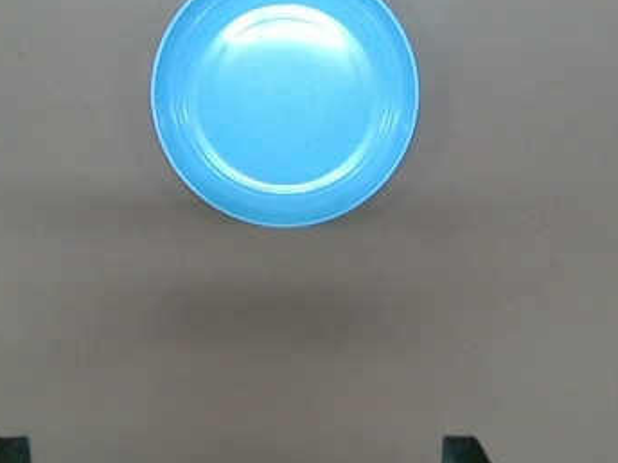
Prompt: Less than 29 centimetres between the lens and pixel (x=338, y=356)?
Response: nope

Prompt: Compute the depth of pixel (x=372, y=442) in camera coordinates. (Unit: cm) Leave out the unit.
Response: 60.5

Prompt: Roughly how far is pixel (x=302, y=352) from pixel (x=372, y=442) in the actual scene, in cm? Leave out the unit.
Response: 10.1

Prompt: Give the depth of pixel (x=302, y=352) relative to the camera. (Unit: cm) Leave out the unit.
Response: 58.3

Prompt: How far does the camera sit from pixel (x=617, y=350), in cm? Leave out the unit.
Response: 59.5

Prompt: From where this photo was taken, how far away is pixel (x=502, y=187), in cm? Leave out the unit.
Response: 55.6

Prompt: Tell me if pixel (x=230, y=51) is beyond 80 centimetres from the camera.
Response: nope

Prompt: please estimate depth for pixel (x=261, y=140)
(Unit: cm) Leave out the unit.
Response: 53.1

